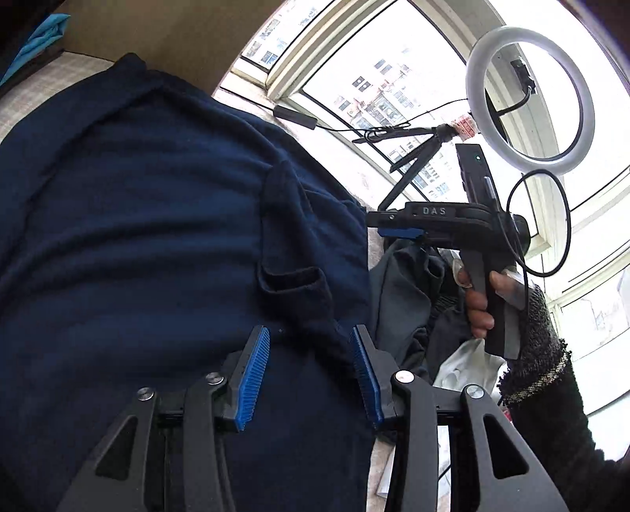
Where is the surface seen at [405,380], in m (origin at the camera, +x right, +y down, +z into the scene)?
(0.031, 0.042, 0.070)

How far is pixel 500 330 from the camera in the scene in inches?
6.13

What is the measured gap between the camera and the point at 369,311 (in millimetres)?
235

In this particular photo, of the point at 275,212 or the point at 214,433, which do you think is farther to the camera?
the point at 275,212

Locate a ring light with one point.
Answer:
(530, 97)

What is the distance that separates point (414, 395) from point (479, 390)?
2.6 centimetres

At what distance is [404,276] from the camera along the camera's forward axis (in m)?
0.27

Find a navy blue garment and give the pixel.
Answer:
(136, 236)

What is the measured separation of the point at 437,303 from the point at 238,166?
0.925 feet

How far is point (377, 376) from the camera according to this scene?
75mm

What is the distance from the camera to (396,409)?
6.2 cm

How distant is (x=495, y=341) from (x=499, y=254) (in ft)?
0.25

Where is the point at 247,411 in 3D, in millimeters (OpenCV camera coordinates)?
(-24, 54, 70)

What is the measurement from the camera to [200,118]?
21.4cm

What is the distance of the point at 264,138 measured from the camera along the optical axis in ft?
0.83

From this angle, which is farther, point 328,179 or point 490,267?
point 328,179

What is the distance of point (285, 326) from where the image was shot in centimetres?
18.4

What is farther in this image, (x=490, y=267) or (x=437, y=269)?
(x=437, y=269)

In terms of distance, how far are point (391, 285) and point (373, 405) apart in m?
0.20
